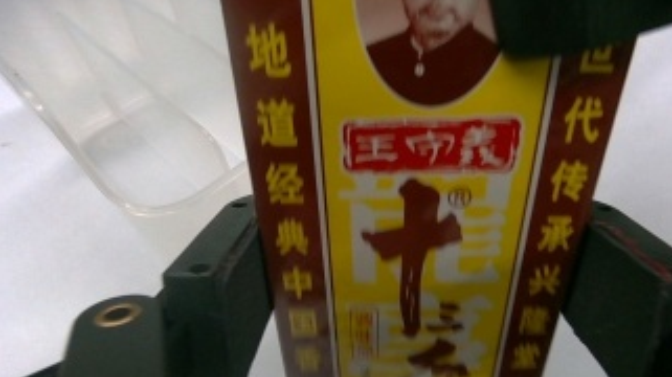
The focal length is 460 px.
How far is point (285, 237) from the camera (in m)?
0.077
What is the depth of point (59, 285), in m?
0.189
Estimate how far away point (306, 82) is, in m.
0.064
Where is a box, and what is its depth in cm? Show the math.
Position in the image: (426, 141)
Opposite edges: (252, 178), (595, 178)
Span in pixels = 595 - 252 = 343 px
Real span ≈ 5.4 cm
Distance = focal length · real span / span in pixels = 460 · 5.4 / 343 = 7.2 cm
